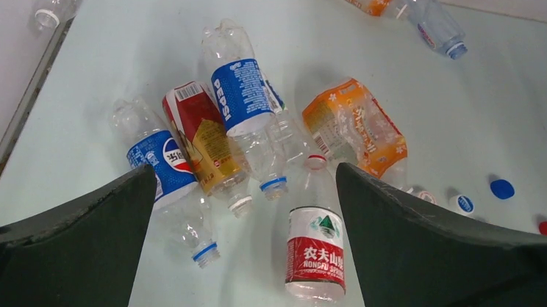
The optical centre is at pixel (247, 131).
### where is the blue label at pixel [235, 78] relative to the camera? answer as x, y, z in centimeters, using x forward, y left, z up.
[37.4, 1.4, 6.2]

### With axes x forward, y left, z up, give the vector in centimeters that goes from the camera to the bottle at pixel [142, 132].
[38.7, 12.8, -0.1]

